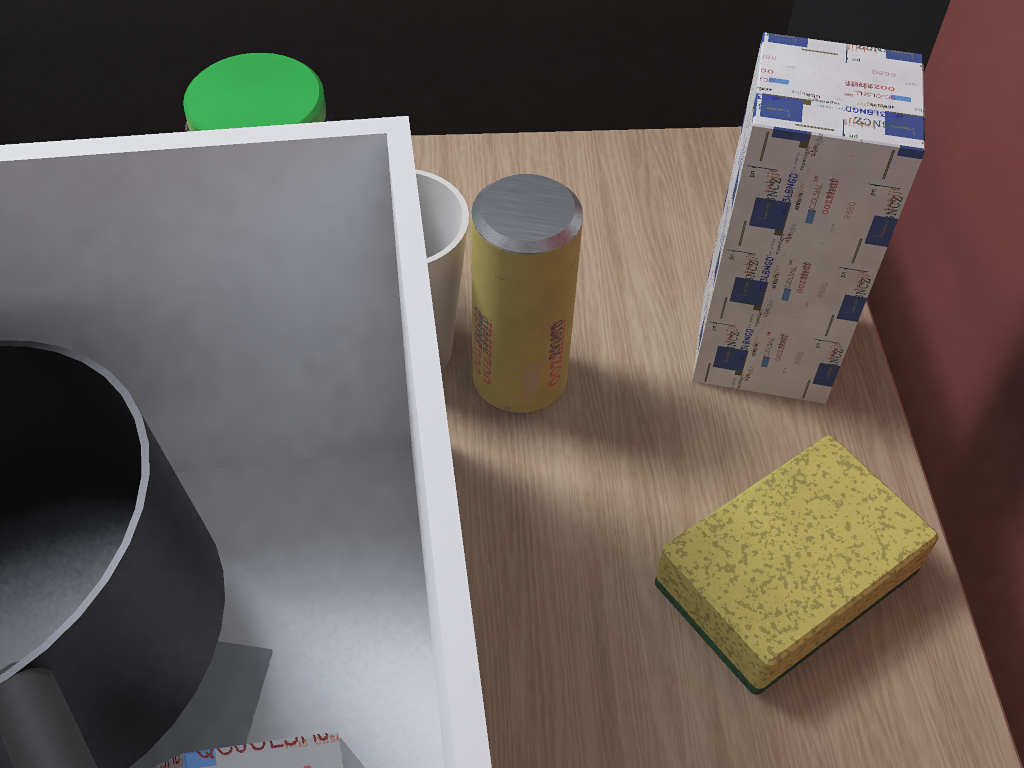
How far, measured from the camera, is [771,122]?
0.517m

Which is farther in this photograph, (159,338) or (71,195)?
(159,338)

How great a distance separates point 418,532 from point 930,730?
26.1 centimetres

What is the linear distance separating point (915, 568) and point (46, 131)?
70.3cm

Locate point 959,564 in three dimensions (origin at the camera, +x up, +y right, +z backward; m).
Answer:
(-0.117, 0.290, -0.762)

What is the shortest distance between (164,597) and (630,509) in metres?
0.256

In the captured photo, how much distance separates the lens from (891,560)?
0.555 m

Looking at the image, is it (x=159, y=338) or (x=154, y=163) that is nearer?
(x=154, y=163)

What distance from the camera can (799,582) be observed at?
21.52 inches

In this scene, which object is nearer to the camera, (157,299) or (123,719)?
(123,719)

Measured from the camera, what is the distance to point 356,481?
61.4 cm

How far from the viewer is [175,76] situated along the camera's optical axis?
2.855 ft

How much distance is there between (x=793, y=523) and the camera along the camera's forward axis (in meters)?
0.566

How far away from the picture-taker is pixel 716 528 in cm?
56.3

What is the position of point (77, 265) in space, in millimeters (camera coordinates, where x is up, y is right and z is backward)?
(49, -180, -488)

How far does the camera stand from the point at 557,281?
0.564 m

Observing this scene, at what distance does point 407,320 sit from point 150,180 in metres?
0.134
